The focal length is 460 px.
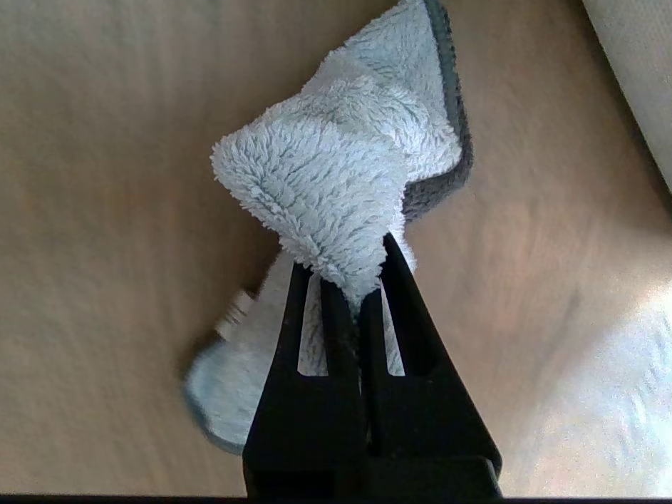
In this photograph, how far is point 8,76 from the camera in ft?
0.449

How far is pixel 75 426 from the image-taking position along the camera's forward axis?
0.178m

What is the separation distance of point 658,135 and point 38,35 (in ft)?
1.084

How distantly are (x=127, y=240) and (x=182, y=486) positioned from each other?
124mm

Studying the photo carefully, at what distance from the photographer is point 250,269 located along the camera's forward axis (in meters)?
0.200

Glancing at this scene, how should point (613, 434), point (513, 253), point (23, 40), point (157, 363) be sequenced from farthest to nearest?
point (613, 434) → point (513, 253) → point (157, 363) → point (23, 40)

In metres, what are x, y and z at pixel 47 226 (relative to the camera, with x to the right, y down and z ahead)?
(-0.100, -0.009, 0.153)

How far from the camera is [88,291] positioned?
0.545 ft

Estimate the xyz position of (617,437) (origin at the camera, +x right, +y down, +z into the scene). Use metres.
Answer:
(0.257, 0.170, 0.436)

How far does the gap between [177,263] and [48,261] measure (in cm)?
4.6

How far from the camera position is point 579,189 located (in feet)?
0.984

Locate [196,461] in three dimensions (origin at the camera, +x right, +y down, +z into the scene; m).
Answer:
(-0.066, 0.099, 0.213)

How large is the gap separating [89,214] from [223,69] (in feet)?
0.238

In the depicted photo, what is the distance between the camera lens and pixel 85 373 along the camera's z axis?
174 millimetres

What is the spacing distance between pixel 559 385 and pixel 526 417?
0.121 ft

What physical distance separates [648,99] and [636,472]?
0.393 metres

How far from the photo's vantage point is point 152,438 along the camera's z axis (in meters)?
0.198

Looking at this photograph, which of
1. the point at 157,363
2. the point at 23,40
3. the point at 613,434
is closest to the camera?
the point at 23,40

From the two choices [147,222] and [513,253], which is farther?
[513,253]

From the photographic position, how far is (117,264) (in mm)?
169

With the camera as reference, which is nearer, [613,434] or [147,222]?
[147,222]

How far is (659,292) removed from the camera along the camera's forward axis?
0.392 metres

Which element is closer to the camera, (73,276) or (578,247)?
(73,276)
